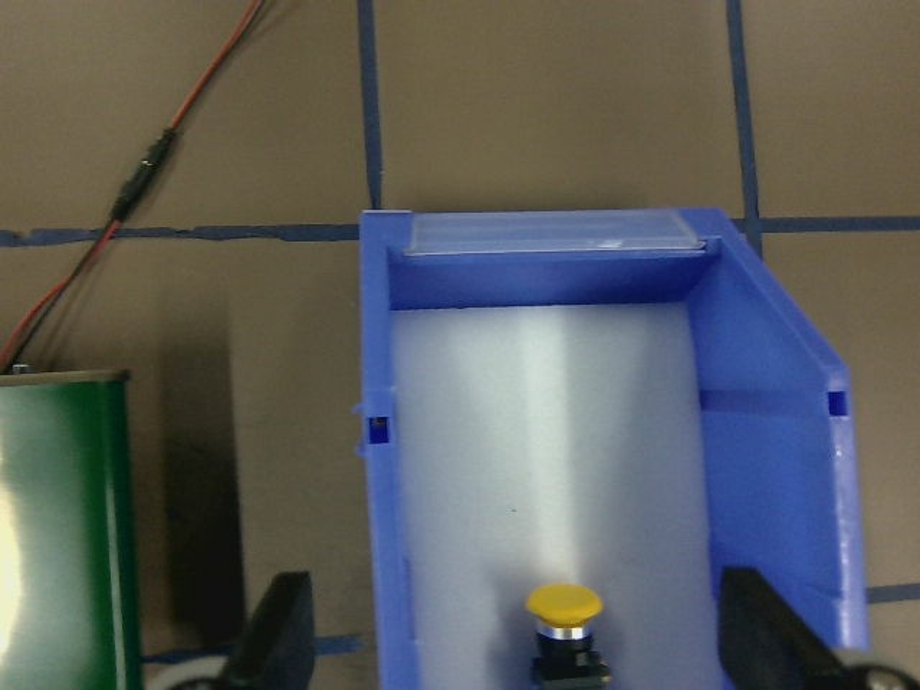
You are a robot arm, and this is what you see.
which way to nudge the arm for the yellow button at (561, 604), left or right
=> right
The yellow button at (561, 604): still ahead of the fingertips after they advance 9.5 inches in the direction they face? (yes/no)
=> no
How far above or below the gripper's pointing line does the yellow button at (561, 604) sit in the in-hand camera?
=> 3.8 inches down
